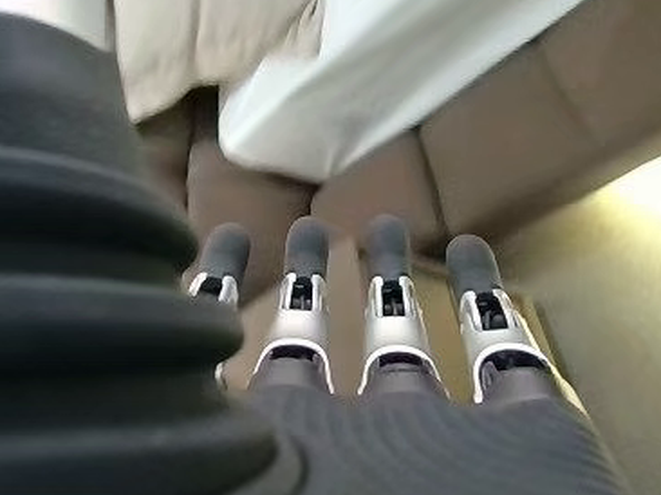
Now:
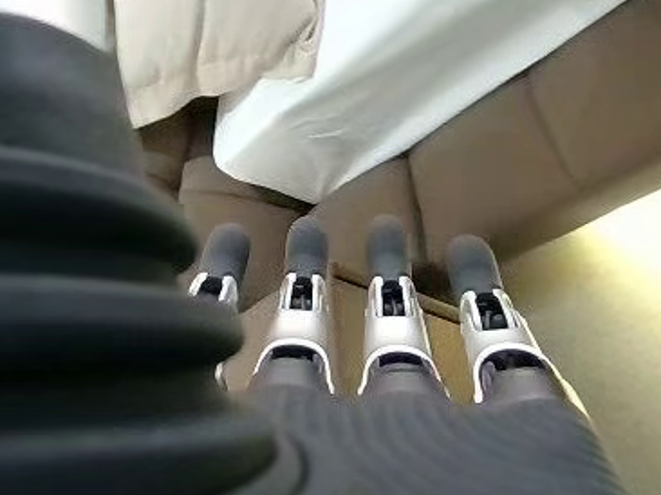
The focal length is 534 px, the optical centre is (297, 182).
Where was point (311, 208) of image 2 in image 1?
[319, 189]
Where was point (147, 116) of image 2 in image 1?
[147, 106]
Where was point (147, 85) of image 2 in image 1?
[145, 73]
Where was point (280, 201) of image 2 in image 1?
[288, 182]
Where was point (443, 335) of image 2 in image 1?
hidden
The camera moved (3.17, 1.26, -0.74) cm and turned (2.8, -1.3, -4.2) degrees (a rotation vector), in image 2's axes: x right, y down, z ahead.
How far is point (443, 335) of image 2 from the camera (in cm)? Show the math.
In image 1: hidden, so can't triangulate
Depth by eye ≈ 56.9 cm
